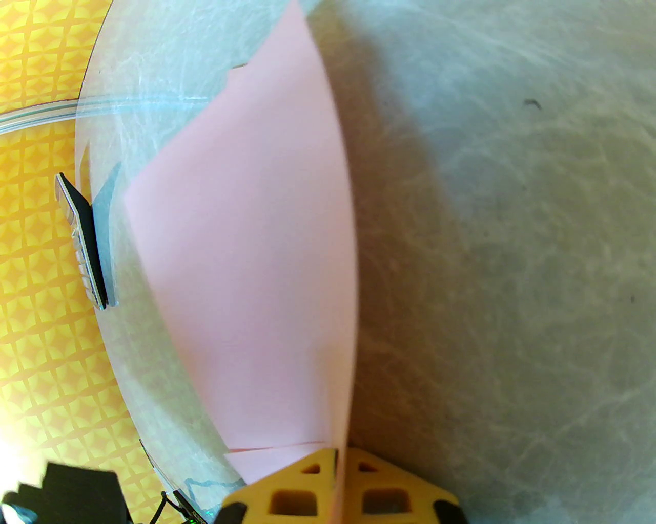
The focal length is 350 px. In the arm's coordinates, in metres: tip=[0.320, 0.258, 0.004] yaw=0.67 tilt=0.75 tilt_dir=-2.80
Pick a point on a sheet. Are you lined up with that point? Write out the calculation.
Sheet: at (246, 255)
Going straight down, the gripper lands at: (344, 451)
Offset right in the image ≈ -0.035 m
Offset up in the image ≈ 0.054 m
Image right, in the arm's axes = (cos(yaw), sin(yaw)) = (cos(0.67), sin(0.67)) = (0.784, 0.621)
Image up, in the arm's axes = (-sin(yaw), cos(yaw)) = (-0.621, 0.784)
Move = offset right × image right + offset up × image up = -0.035 × (0.784, 0.621) + 0.054 × (-0.621, 0.784) = (-0.061, 0.021) m
Target = tip + move = (0.320, 0.258) + (-0.061, 0.021) = (0.259, 0.279) m
Length of the move = √((-0.061)² + 0.021²) = 0.065 m
Lined up (within 0.02 m)? 0.065 ≥ 0.02, so no
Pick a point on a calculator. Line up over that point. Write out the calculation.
Calculator: at (81, 240)
Going straight down, the gripper lands at: (344, 451)
Offset right in the image ≈ -0.374 m
Offset up in the image ≈ 0.042 m
Image right, in the arm's axes = (cos(yaw), sin(yaw)) = (cos(0.67), sin(0.67)) = (0.784, 0.621)
Image up, in the arm's axes = (-sin(yaw), cos(yaw)) = (-0.621, 0.784)
Move = offset right × image right + offset up × image up = -0.374 × (0.784, 0.621) + 0.042 × (-0.621, 0.784) = (-0.319, -0.199) m
Target = tip + move = (0.320, 0.258) + (-0.319, -0.199) = (0.001, 0.059) m
Length of the move = √((-0.319)² + (-0.199)²) = 0.376 m
Lined up to begin with (within 0.02 m)? 0.376 ≥ 0.02, so no
